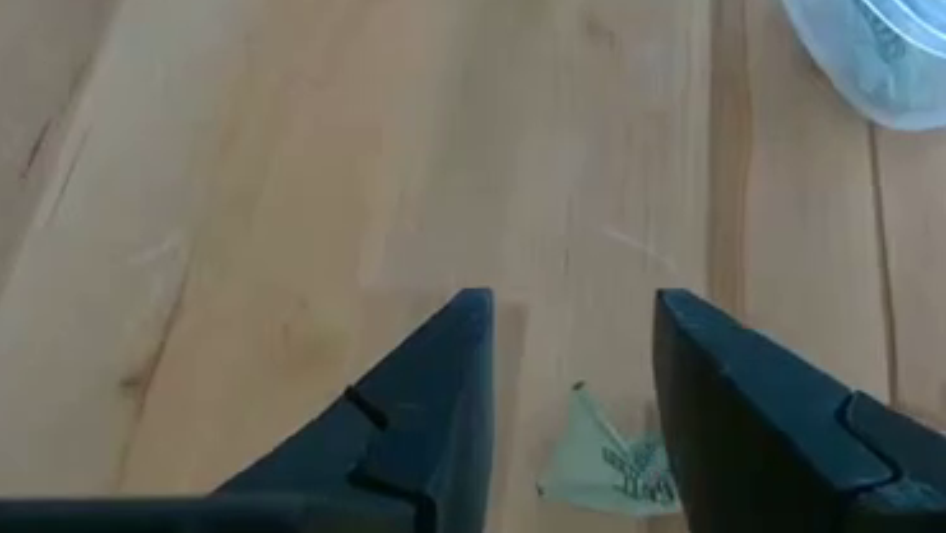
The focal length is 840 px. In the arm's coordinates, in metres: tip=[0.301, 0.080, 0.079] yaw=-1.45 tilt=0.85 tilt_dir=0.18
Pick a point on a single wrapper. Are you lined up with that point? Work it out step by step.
Single wrapper: pixel (610, 473)
Going straight down, the gripper lands at: (586, 462)
Offset right in the image: about 0.005 m
Offset up in the image: about -0.003 m
Image right, in the arm's axes = (cos(yaw), sin(yaw)) = (cos(-1.45), sin(-1.45)) = (0.121, -0.993)
Image up, in the arm's axes = (-sin(yaw), cos(yaw)) = (0.993, 0.121)
Move = offset right * image right + offset up * image up = 0.005 * (0.121, -0.993) + (-0.003) * (0.993, 0.121) = (-0.002, -0.005) m
Target = tip + move = (0.301, 0.080) + (-0.002, -0.005) = (0.299, 0.075) m
Length of the move = sqrt((-0.002)^2 + (-0.005)^2) = 0.005 m
Lined up (within 0.02 m)? 0.005 < 0.02, so yes
